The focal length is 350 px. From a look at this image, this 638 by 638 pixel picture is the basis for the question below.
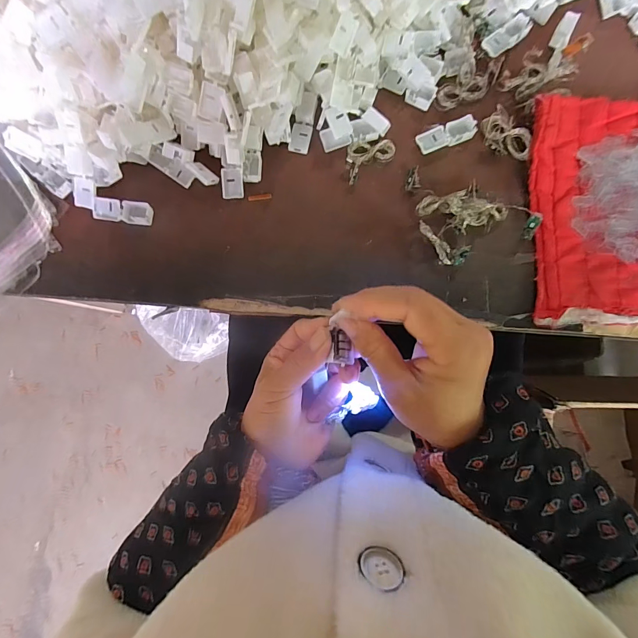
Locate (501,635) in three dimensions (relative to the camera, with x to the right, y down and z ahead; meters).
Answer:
(0.079, 0.136, 0.153)

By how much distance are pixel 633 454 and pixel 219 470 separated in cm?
111.2

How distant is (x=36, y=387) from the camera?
1.040m

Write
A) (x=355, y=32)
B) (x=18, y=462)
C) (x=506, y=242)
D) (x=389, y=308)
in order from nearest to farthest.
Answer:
(x=389, y=308) → (x=355, y=32) → (x=506, y=242) → (x=18, y=462)

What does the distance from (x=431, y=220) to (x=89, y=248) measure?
1.082 ft

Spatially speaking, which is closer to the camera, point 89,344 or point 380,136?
point 380,136

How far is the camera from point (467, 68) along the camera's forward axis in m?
0.342

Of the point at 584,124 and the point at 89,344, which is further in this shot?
the point at 89,344

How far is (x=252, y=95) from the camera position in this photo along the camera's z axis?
298mm

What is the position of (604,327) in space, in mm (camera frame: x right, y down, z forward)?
(261, 8, 324)

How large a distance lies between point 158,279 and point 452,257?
277 mm

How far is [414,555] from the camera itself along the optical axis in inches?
7.53

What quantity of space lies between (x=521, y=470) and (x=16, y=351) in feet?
4.346

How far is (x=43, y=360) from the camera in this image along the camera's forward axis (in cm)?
105.4

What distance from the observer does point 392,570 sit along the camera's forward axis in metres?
0.186

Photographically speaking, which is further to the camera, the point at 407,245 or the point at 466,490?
the point at 407,245

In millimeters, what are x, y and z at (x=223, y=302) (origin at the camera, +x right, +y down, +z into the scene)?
(-90, -15, 335)

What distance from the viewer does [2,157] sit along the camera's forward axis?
333mm

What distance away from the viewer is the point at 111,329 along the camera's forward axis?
3.473ft

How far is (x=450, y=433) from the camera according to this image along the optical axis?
0.739 ft

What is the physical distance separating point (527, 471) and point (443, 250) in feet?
0.623

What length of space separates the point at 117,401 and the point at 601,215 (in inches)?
46.25

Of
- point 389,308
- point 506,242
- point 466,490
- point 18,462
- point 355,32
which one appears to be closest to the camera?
point 389,308
